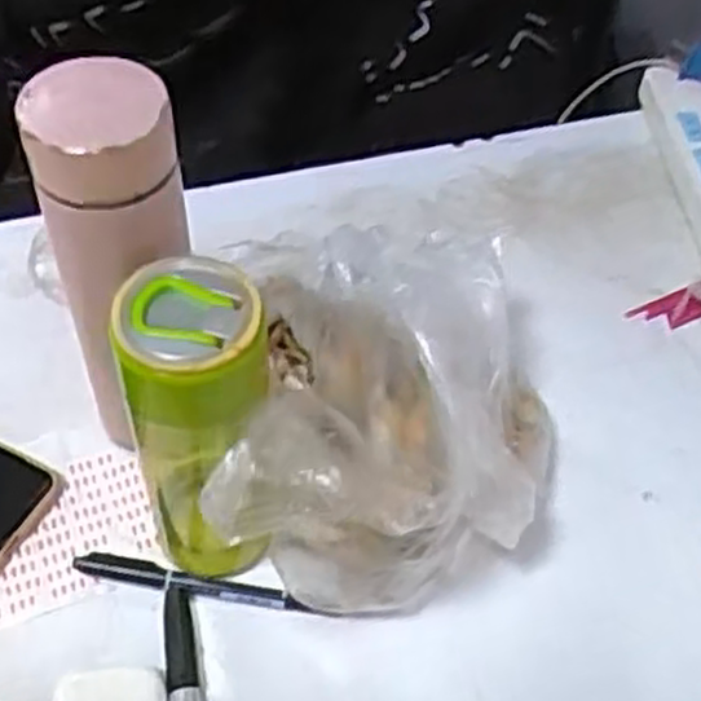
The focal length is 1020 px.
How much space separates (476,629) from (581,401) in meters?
0.17

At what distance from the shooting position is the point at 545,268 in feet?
2.32

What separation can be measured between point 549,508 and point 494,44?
111.0 cm

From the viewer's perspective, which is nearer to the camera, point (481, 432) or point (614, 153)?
point (481, 432)

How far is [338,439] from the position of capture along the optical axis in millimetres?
475

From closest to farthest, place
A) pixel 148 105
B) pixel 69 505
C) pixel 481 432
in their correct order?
pixel 148 105 → pixel 481 432 → pixel 69 505

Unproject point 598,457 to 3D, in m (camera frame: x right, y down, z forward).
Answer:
(0.149, 0.064, 0.610)

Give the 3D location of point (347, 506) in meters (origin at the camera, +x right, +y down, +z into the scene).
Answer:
(-0.001, 0.066, 0.429)

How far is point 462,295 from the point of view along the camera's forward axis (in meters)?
0.56

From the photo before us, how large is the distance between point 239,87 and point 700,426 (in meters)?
1.04

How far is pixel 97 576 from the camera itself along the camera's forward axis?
551 millimetres

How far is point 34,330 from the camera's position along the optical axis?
656 millimetres

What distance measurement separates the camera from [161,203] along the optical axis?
456 millimetres

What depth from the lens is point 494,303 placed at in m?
0.57

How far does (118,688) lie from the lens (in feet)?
1.64

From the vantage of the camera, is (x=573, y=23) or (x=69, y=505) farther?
(x=573, y=23)

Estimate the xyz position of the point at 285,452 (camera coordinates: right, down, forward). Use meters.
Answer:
(-0.030, 0.047, 0.477)

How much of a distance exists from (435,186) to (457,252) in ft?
0.67

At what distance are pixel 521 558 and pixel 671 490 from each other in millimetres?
104

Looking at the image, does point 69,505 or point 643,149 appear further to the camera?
point 643,149

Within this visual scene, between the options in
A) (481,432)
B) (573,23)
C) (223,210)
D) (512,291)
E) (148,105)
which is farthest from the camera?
(573,23)

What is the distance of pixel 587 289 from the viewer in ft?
2.29

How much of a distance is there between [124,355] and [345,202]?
366mm
